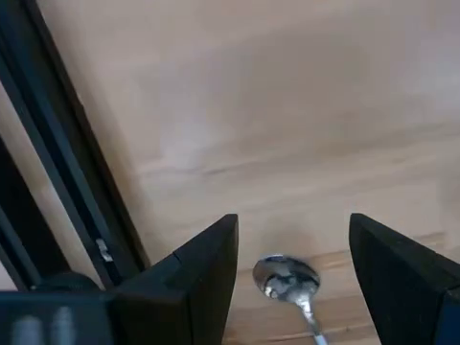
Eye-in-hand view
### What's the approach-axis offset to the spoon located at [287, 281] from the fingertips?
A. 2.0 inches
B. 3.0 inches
A.

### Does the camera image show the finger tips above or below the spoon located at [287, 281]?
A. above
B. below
A.

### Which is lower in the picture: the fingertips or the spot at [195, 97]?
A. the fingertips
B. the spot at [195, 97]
A.

